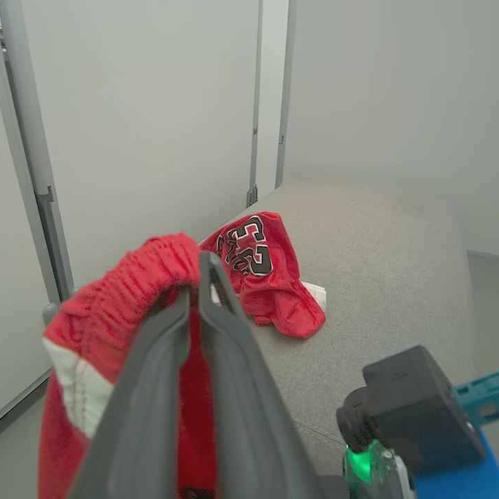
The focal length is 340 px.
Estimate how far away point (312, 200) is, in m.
0.966
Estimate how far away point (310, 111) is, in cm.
138.1
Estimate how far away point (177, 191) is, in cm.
111.7
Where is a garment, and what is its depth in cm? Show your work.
Position in the image: (249, 243)
Edge pixels: (233, 223), (311, 334)
Span in pixels = sqrt((311 - 233)^2 + (334 - 223)^2) = 136 px
Actual span: about 19.0 cm
Depth = focal length * actual span / span in pixels = 340 * 19.0 / 136 = 47.5 cm
